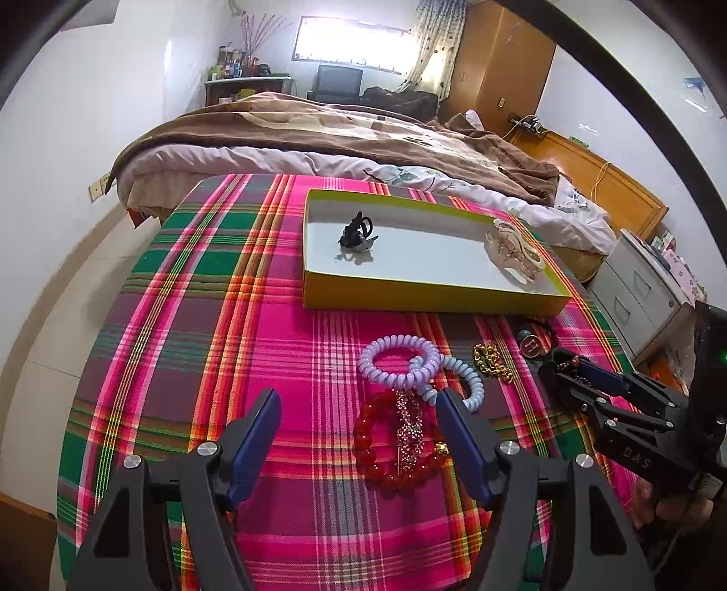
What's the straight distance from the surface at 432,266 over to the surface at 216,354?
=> approx. 0.211 meters
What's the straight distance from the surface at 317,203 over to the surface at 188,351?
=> approx. 0.206 meters
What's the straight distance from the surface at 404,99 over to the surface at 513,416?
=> approx. 2.699 meters
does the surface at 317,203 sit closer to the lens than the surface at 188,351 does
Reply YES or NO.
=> NO
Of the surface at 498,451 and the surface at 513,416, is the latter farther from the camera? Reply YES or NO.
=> YES
